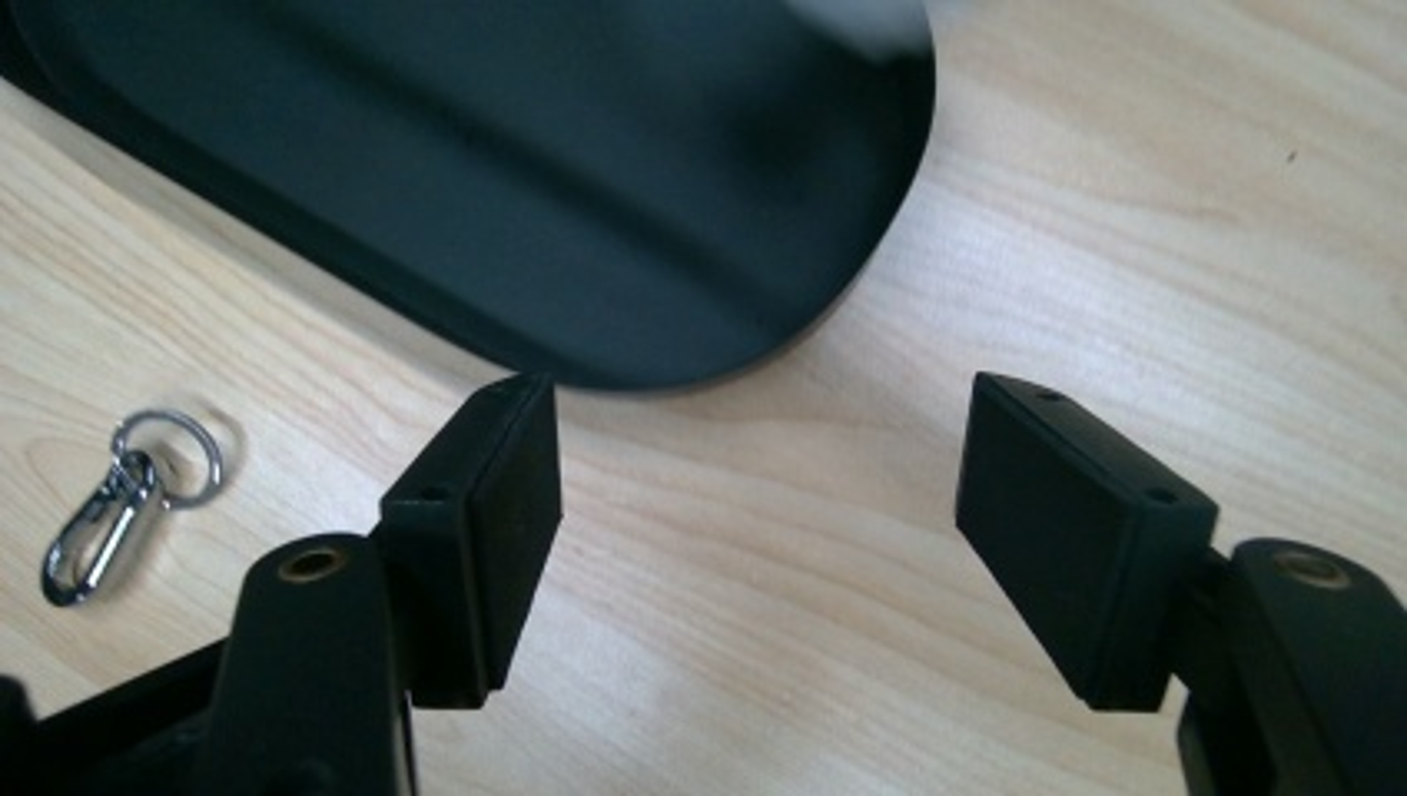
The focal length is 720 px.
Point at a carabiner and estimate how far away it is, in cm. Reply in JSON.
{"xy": [131, 492], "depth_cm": 20.4}
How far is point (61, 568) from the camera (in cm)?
20.4
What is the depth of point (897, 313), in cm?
19.9
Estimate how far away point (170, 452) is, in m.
0.21
